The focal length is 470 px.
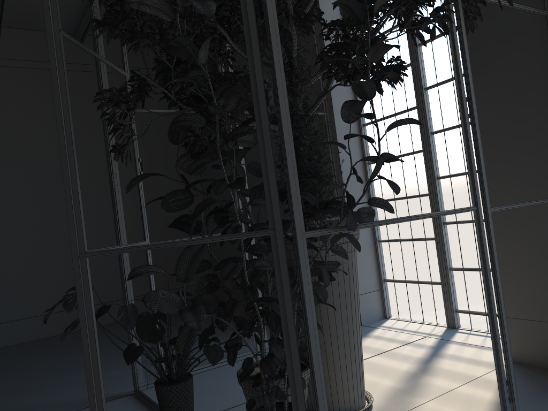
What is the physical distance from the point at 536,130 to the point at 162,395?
2797 millimetres

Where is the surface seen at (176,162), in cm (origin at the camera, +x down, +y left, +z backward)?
(-22, 50, -246)

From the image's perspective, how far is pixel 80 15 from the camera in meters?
6.53

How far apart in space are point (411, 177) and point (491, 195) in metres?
1.34

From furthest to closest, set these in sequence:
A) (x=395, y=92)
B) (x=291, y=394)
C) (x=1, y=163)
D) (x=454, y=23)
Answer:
(x=1, y=163) → (x=395, y=92) → (x=454, y=23) → (x=291, y=394)

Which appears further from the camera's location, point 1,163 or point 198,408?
point 1,163

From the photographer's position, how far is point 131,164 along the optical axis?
7340mm

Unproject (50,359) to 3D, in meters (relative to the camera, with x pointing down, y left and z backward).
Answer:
(1.69, 2.45, -5.20)

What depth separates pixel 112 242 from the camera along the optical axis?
23.2ft

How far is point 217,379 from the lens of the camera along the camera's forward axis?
3.79 metres

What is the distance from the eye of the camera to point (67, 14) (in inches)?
254

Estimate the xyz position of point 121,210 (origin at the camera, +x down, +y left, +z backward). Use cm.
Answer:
(4, 123, -382)

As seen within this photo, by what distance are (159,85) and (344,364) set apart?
6.21 feet

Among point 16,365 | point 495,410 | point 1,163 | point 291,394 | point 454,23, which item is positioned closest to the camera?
point 291,394

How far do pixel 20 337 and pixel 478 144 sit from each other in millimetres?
6267

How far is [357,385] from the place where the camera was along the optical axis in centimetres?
281

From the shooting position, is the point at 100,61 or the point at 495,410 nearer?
the point at 495,410

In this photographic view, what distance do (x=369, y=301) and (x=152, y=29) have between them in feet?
12.1

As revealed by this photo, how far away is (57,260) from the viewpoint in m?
6.66

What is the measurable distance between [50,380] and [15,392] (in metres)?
0.30

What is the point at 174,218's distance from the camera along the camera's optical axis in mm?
7628

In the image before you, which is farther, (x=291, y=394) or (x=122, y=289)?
(x=122, y=289)

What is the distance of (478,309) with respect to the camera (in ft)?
13.7
